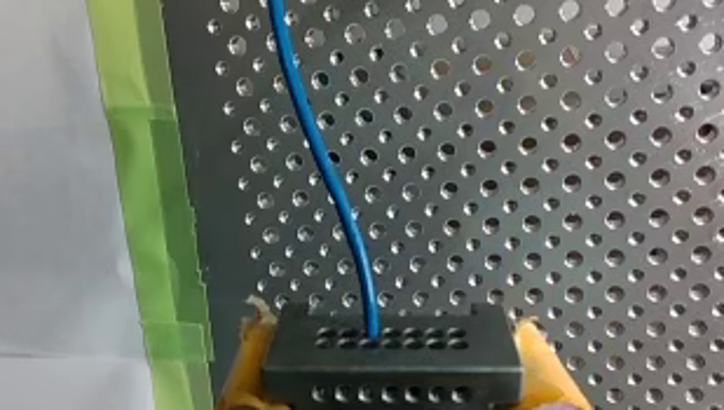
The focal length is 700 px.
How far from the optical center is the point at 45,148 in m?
0.408

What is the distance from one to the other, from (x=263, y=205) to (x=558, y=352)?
0.179 metres

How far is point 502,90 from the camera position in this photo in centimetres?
34.2

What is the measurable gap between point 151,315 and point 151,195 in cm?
7.5

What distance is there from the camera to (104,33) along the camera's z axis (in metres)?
0.373

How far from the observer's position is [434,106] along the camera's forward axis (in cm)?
35.0

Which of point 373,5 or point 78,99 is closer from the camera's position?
point 373,5

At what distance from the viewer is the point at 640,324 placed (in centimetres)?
36.2

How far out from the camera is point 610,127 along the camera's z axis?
0.336m

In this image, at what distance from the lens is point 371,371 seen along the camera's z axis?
10.5 cm

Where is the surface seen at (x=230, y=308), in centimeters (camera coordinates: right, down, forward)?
(-7.6, 6.0, 40.9)

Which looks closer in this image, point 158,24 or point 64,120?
point 158,24

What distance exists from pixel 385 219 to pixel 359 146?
4.1cm

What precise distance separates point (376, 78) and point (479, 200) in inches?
3.15

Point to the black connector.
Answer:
(392, 361)

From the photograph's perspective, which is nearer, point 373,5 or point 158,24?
point 373,5

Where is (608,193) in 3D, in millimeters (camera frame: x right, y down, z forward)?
(121, -6, 345)

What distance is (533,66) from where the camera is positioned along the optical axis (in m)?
0.335

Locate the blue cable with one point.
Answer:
(319, 148)
